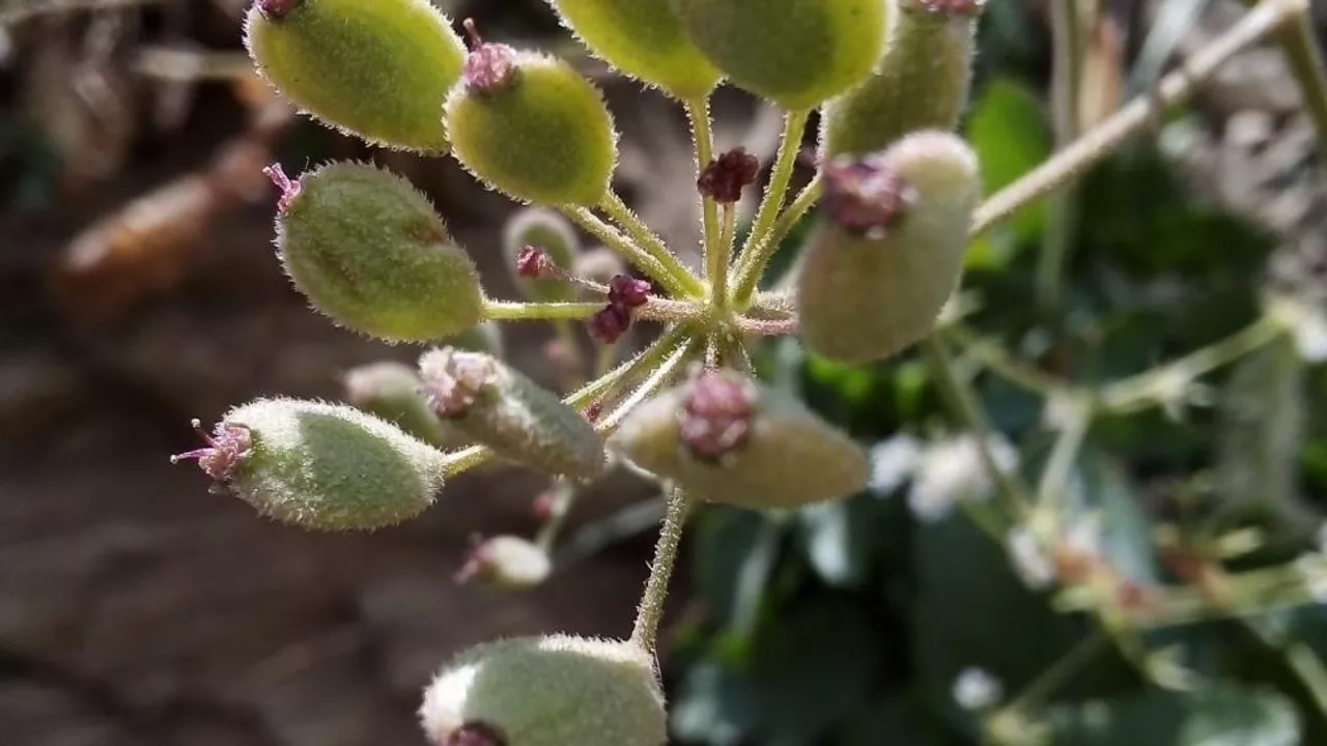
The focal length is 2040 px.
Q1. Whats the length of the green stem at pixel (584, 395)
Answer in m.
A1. 0.011

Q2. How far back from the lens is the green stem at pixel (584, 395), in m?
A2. 0.077

